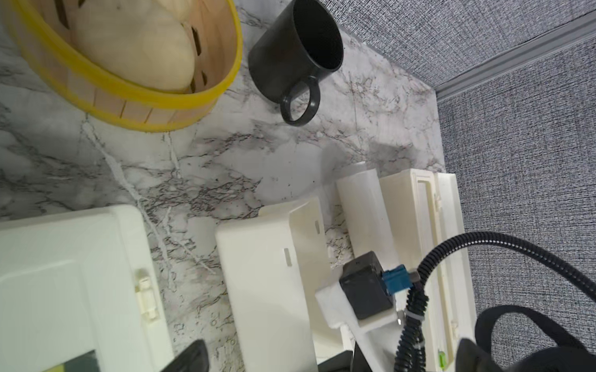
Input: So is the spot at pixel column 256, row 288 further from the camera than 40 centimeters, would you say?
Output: No.
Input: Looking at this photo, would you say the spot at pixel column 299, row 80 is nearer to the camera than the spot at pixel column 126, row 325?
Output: No.
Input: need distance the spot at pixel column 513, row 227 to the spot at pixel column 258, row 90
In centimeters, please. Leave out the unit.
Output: 69.8
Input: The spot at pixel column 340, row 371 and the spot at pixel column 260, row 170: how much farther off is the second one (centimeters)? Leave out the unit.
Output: 15.6
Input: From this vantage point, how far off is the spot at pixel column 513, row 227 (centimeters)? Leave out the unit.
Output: 62.4
